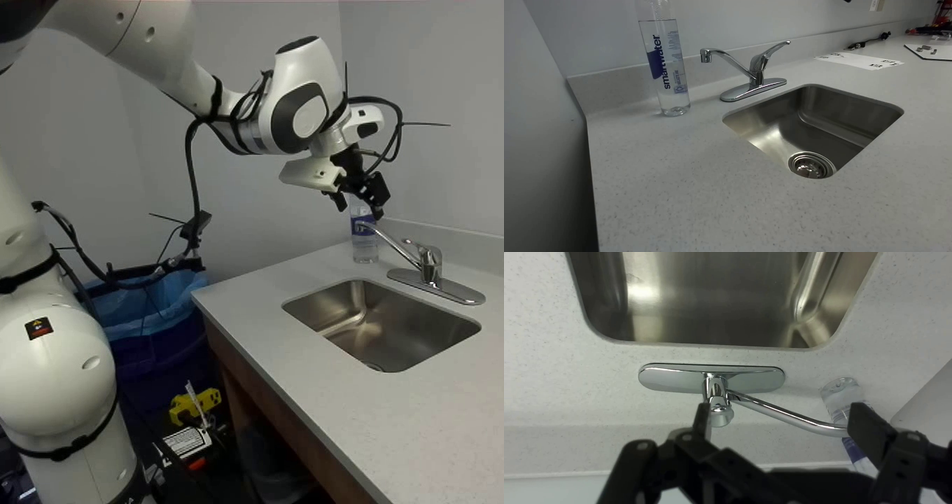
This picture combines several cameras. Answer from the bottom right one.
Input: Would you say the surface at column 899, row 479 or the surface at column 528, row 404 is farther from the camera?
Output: the surface at column 528, row 404
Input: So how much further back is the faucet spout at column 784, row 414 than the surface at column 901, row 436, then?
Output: 26.6 cm
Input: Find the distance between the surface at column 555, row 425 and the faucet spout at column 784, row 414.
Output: 44.4 cm
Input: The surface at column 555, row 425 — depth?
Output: 50.6 cm
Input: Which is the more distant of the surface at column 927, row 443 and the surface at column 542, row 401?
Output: the surface at column 542, row 401
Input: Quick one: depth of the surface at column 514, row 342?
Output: 36.7 cm
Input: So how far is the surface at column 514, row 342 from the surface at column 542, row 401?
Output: 13.2 cm
